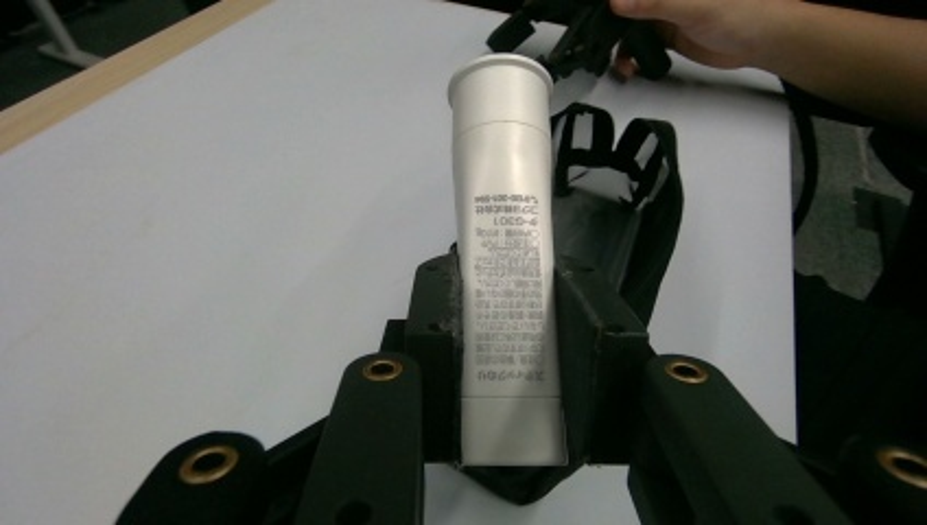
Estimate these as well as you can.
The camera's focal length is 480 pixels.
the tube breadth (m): 0.019
